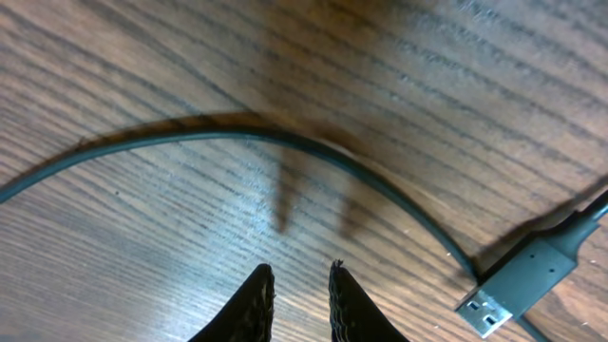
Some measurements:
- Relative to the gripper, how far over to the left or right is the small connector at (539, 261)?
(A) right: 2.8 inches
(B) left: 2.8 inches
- (A)
